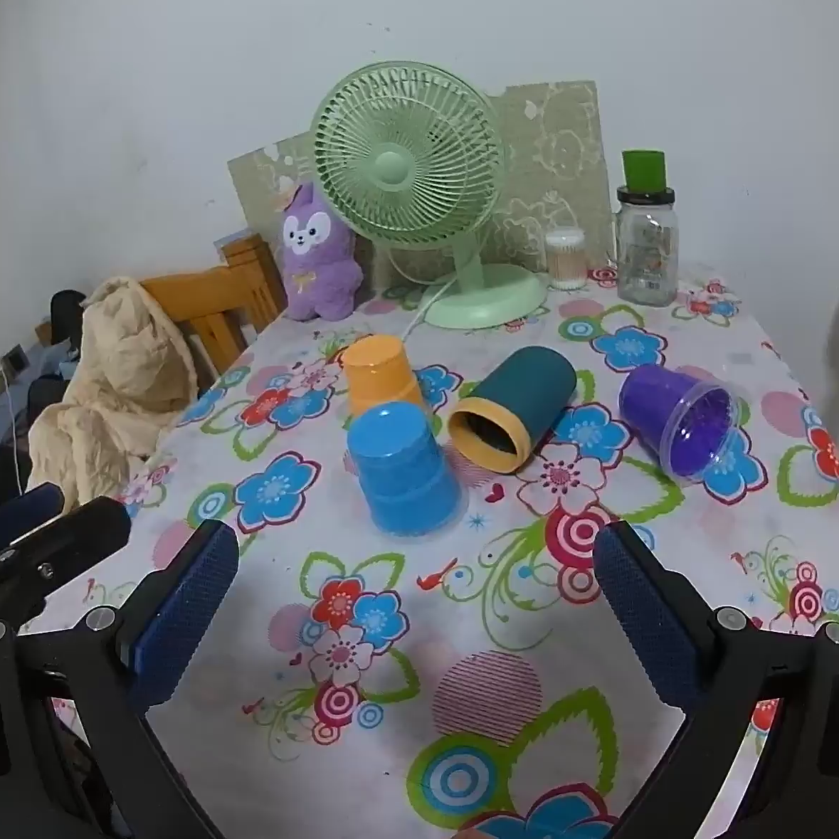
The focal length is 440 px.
What's nearer the camera in this picture, the purple plush toy at (320, 268) or the orange cup at (380, 374)? Use a full sentence.
Answer:
In the depth comparison of the purple plush toy at (320, 268) and the orange cup at (380, 374), the closer one is the orange cup.
Depth-wise, which is further back, the purple cup at (700, 425) or the green fan at (408, 146)? Use a full sentence.
Answer:
Between the green fan at (408, 146) and the purple cup at (700, 425), the one that lies farther from the camera is the green fan.
how long is the blue cup at (411, 490) actually, not in the image
Report lengths in inches. No need to be exact. Use a full sentence.
Answer:
The longest measurement of the blue cup at (411, 490) is around 4 in.
Hey, how wide's the blue cup at (411, 490)? Report lengths in inches. No need to be exact. Use a full sentence.
Answer:
For the blue cup at (411, 490), the width is 2 in.
How far away does the blue cup at (411, 490) sit from the point where this was shot? Report lengths in inches. No need to be exact. Use a full sentence.
Answer:
The z-distance from the camera to the blue cup at (411, 490) is 11 in.
